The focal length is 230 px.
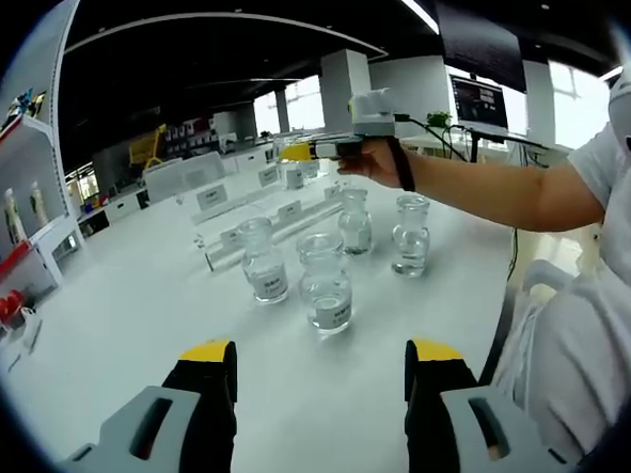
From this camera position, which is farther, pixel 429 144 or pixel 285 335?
pixel 429 144

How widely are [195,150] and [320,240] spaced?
19.383 feet

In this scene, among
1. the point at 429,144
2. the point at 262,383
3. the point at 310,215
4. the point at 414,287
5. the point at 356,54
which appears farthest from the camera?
the point at 356,54

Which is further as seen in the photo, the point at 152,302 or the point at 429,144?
the point at 429,144

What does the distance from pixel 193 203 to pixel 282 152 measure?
16.6 cm

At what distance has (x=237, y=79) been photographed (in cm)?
397.6

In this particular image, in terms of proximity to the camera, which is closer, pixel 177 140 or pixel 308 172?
pixel 308 172

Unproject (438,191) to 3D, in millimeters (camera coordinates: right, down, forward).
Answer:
(192, -70, 311)

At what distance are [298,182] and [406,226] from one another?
0.697ft

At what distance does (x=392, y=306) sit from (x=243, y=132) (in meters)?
6.102

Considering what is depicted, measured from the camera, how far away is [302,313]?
232mm

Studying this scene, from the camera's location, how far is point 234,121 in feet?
16.634

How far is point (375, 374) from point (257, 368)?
0.102 metres

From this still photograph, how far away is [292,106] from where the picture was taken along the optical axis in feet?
16.898

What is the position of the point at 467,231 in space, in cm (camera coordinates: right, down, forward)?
(26.3, -0.9, 33.0)

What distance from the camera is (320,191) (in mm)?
456

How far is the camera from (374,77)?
4185 mm

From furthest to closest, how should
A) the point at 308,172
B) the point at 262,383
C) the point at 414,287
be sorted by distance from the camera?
the point at 308,172 > the point at 414,287 > the point at 262,383

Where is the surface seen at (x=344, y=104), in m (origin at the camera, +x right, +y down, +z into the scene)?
(0.535, -2.508, 3.737)

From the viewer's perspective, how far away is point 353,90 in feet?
11.537

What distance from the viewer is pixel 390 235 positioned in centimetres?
35.5

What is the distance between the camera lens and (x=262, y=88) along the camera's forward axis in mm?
5009

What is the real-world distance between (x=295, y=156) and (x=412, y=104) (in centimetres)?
490.3
